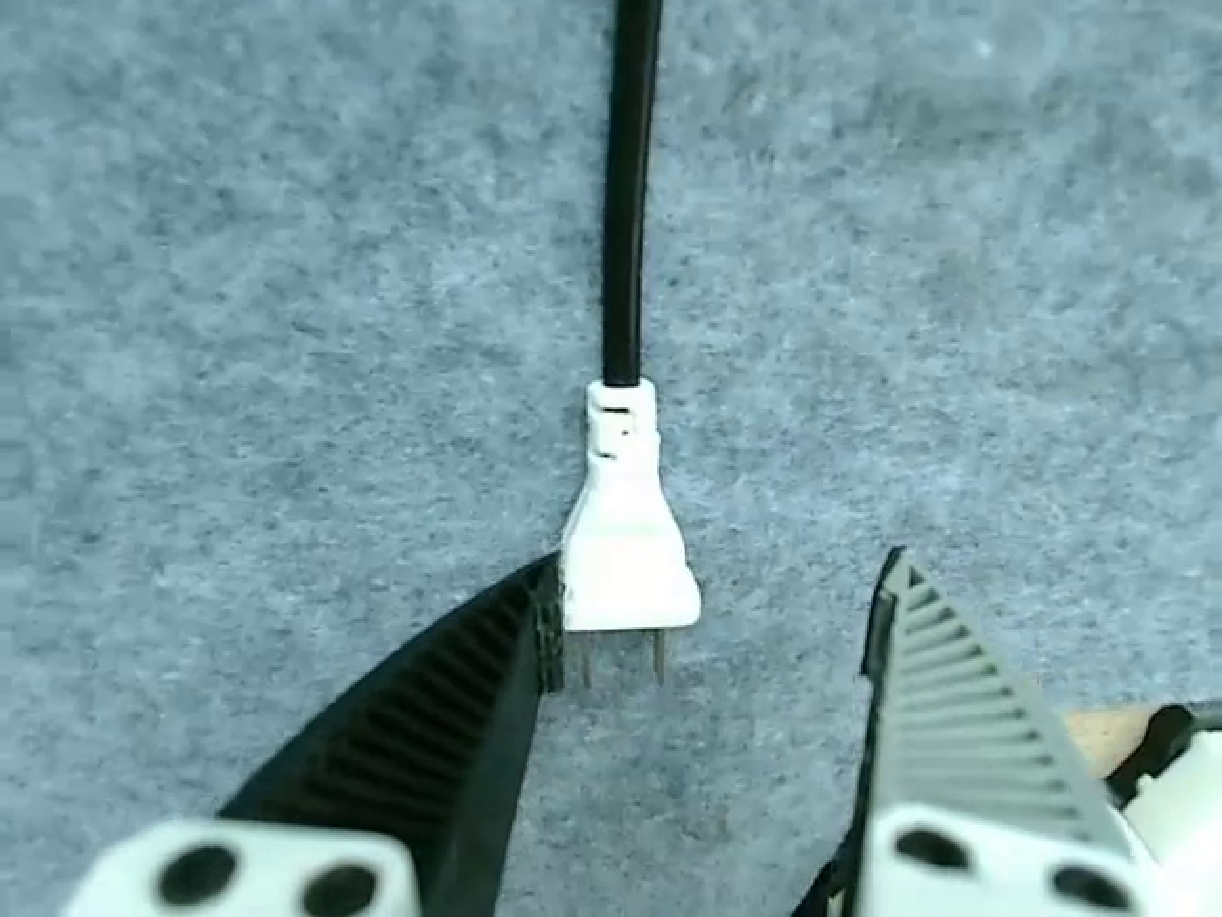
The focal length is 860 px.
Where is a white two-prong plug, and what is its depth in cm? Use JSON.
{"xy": [629, 545], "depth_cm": 13.2}
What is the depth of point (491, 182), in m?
0.111
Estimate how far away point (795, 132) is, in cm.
11.2
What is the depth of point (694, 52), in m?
0.106
